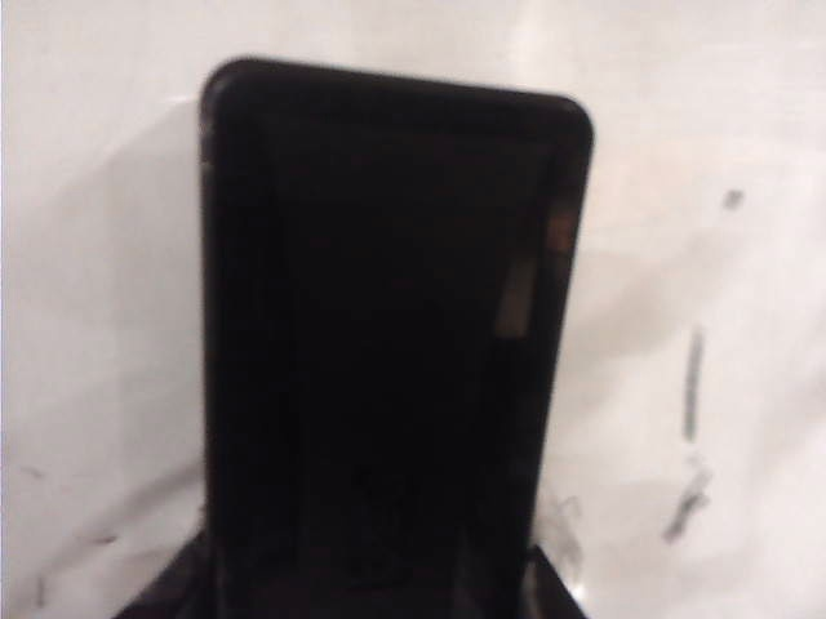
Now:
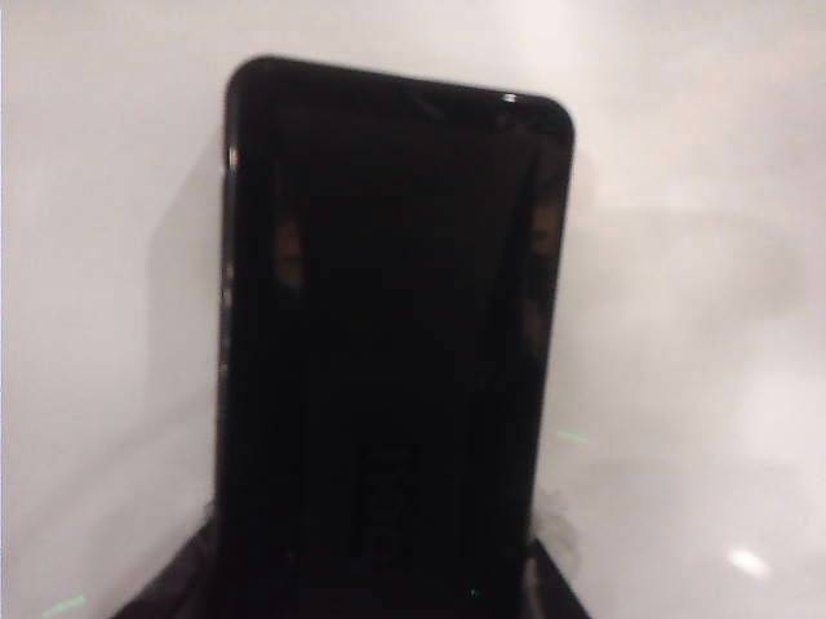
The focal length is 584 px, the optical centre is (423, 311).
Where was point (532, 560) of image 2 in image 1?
on the gripper
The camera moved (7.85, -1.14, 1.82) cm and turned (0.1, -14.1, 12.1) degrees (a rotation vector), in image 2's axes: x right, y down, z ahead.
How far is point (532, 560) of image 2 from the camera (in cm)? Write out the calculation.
In image 1: it moves with the camera, so can't triangulate
Depth by eye ≈ 9.0 cm
